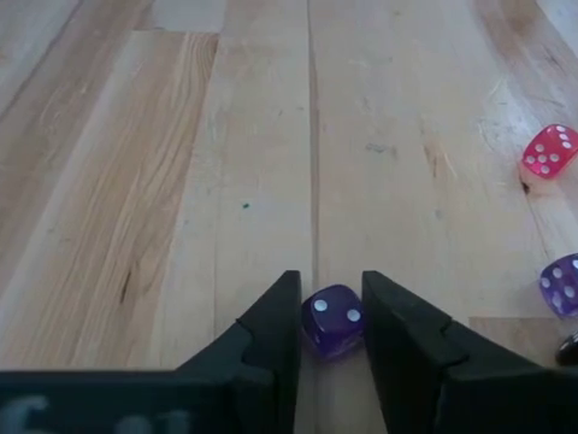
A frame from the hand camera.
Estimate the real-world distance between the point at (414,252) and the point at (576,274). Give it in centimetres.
Around 4.3 centimetres, point to point.

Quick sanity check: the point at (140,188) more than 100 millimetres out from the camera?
Yes.

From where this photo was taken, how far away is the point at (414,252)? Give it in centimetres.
Estimated at 12.1 centimetres.

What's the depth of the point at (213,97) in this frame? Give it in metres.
The point at (213,97) sits about 0.163 metres away.

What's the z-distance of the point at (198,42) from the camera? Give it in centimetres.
About 18.6 centimetres from the camera.

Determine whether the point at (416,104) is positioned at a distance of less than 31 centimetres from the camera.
Yes.

